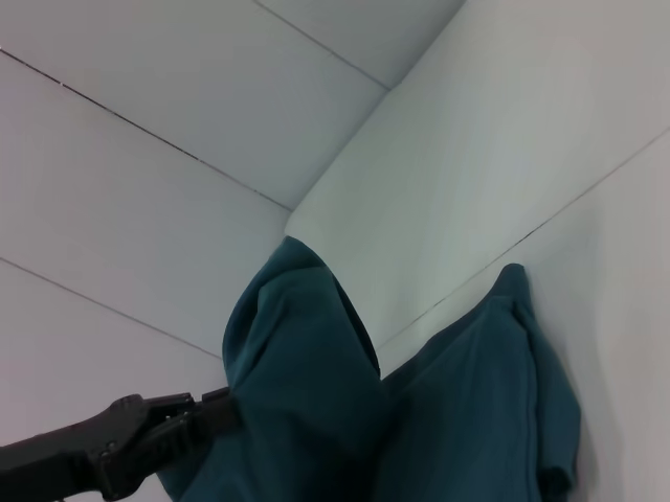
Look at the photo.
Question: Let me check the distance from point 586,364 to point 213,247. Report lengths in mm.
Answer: Approx. 983 millimeters

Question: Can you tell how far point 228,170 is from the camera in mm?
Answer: Approx. 1332 millimeters

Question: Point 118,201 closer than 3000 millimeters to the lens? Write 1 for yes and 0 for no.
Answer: 1

